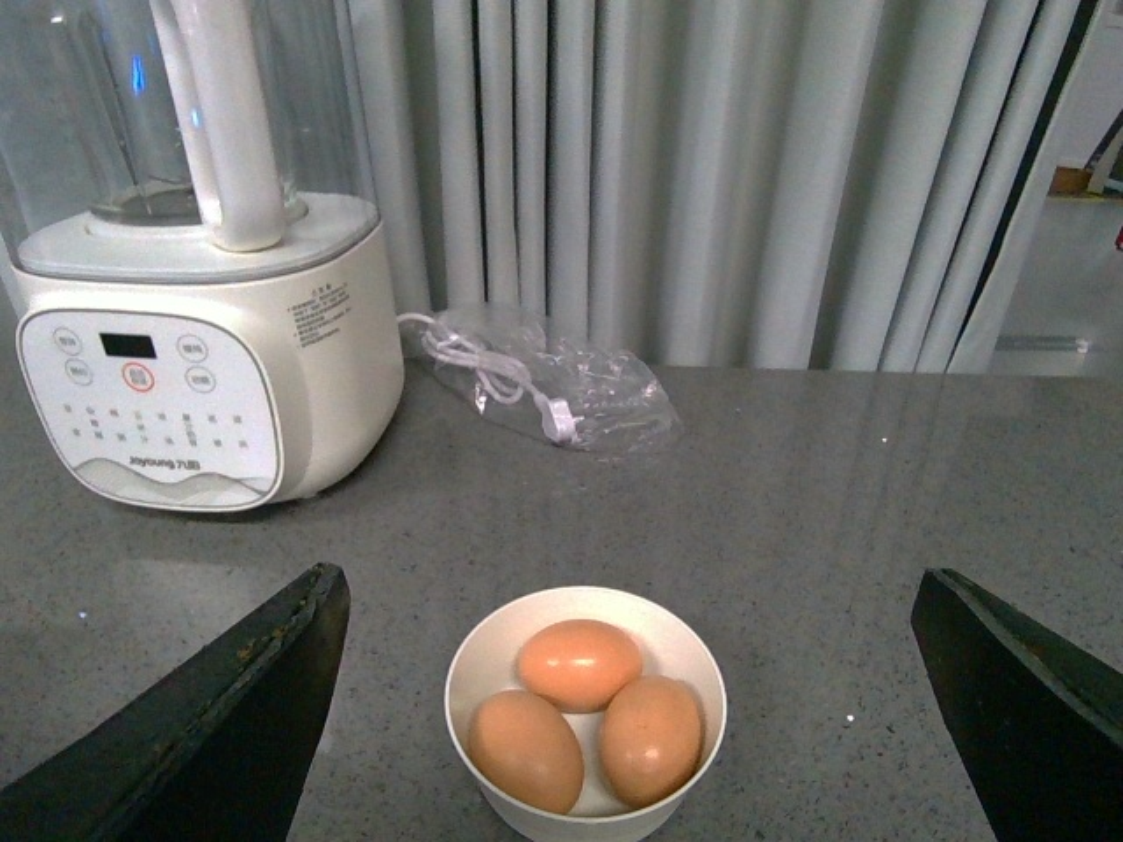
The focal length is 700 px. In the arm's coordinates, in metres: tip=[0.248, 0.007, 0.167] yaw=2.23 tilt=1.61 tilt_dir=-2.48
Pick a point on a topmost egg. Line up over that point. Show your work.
Topmost egg: at (579, 662)
Where the gripper would land: below the picture
Gap right in the picture: about -0.005 m
Gap up in the picture: about 0.150 m
Picture right, in the arm's axes = (cos(yaw), sin(yaw)) = (cos(2.23), sin(2.23)) = (-0.612, 0.790)
Picture up, in the arm's axes = (-sin(yaw), cos(yaw)) = (-0.790, -0.612)
Move = gap right * picture right + gap up * picture up = -0.005 * (-0.612, 0.790) + 0.150 * (-0.790, -0.612) = (-0.115, -0.096) m
Target = tip + move = (0.248, 0.007) + (-0.115, -0.096) = (0.133, -0.089) m
Distance to move = sqrt((-0.115)^2 + (-0.096)^2) = 0.150 m
Lined up before moving (within 0.02 m)? 0.150 >= 0.02, so no
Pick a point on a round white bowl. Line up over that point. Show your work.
Round white bowl: at (481, 670)
Where the gripper would land: below the picture
Gap right in the picture: about -0.049 m
Gap up in the picture: about 0.152 m
Picture right, in the arm's axes = (cos(yaw), sin(yaw)) = (cos(2.23), sin(2.23)) = (-0.612, 0.790)
Picture up, in the arm's axes = (-sin(yaw), cos(yaw)) = (-0.790, -0.612)
Move = gap right * picture right + gap up * picture up = -0.049 * (-0.612, 0.790) + 0.152 * (-0.790, -0.612) = (-0.090, -0.132) m
Target = tip + move = (0.248, 0.007) + (-0.090, -0.132) = (0.158, -0.125) m
Distance to move = sqrt((-0.090)^2 + (-0.132)^2) = 0.160 m
Lined up before moving (within 0.02 m)? 0.160 >= 0.02, so no
